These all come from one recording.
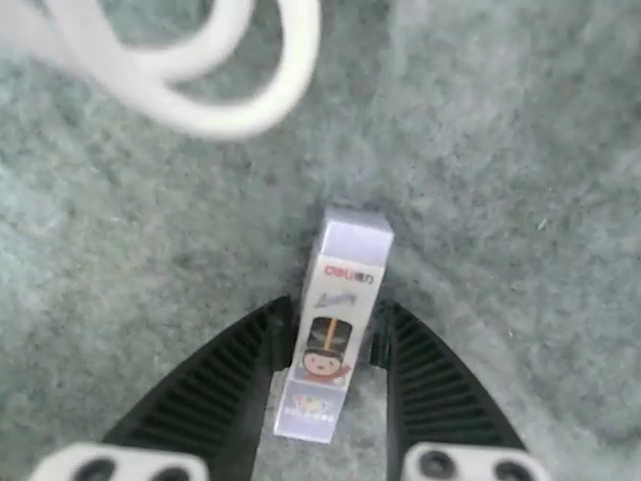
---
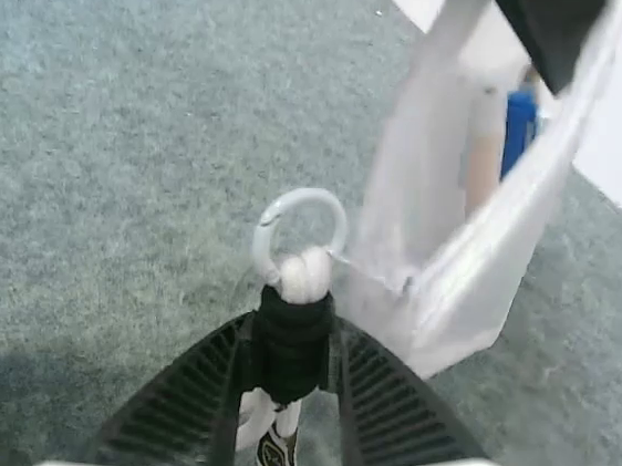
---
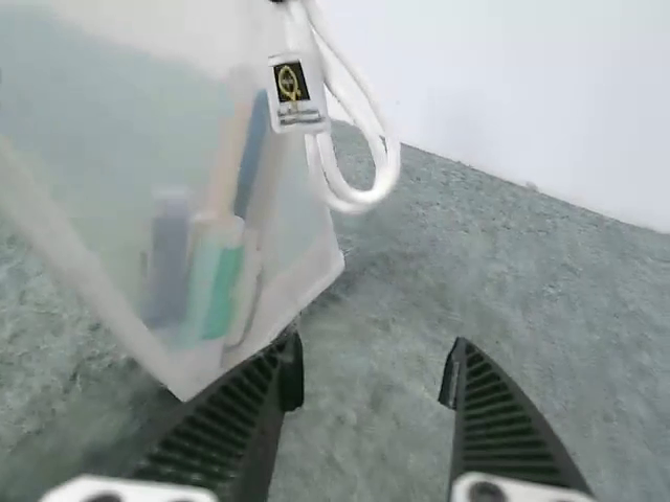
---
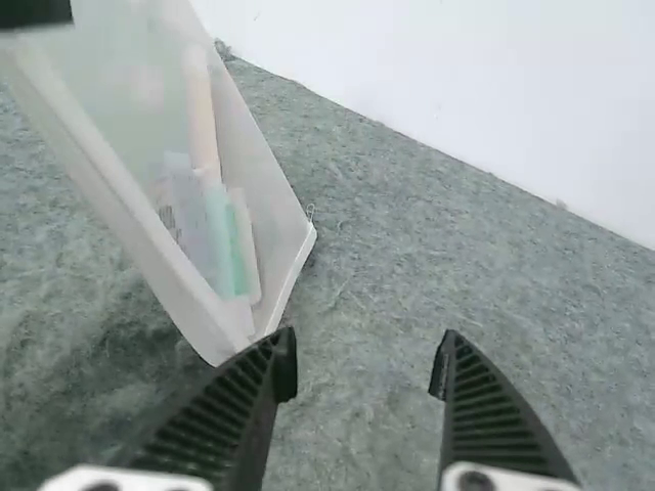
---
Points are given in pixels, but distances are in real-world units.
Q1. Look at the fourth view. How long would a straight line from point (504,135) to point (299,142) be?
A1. 6.9 inches

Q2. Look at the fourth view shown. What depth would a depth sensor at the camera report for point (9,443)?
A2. 7.8 inches

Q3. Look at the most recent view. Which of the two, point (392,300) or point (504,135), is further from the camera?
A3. point (504,135)

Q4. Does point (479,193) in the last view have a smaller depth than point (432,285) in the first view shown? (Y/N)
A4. N

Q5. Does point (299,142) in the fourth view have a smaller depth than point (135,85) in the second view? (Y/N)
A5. N

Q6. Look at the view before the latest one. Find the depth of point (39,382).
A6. 9.1 inches

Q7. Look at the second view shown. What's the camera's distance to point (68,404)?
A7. 7.7 inches

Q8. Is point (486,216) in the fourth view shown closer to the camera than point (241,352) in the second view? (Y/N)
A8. N

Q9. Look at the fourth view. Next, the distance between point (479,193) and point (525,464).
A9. 12.8 inches

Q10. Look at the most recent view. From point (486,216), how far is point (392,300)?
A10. 5.0 inches

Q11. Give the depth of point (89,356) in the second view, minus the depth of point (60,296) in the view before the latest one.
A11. -2.3 inches

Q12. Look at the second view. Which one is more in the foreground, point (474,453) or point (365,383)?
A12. point (474,453)

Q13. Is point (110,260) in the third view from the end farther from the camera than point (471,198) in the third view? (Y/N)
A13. N

